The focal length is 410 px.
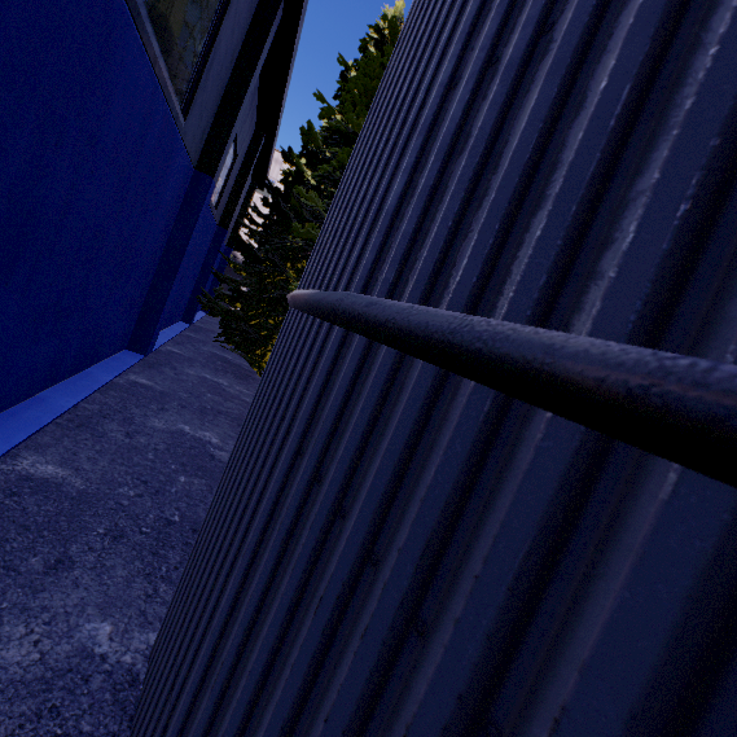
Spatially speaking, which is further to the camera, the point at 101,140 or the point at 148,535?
the point at 101,140

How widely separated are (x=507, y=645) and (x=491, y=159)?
3.29 ft

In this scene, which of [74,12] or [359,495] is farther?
[74,12]

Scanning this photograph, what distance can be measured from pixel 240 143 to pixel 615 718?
64.0 feet

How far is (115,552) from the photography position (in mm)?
3800

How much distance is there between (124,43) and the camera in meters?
4.59

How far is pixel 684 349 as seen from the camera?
54 cm

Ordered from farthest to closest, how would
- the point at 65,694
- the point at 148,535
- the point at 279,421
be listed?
1. the point at 148,535
2. the point at 65,694
3. the point at 279,421

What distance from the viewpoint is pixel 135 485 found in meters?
4.98

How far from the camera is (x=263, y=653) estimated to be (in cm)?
118

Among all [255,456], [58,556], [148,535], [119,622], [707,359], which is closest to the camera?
[707,359]

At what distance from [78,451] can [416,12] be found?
5.78m

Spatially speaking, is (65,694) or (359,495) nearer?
(359,495)

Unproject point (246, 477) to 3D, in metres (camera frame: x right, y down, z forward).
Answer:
(-0.60, 0.53, 2.02)

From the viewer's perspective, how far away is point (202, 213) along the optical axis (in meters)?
11.0

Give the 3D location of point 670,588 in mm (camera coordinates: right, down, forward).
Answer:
(335, 245, 480)

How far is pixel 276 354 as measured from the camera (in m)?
2.62

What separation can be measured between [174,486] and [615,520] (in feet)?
18.8

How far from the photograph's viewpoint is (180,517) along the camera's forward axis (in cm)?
475

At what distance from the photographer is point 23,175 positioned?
3728 mm

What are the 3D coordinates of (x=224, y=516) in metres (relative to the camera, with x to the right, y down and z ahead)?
(-0.77, 0.79, 2.20)

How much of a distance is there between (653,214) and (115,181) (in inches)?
280

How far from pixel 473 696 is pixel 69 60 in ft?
17.9
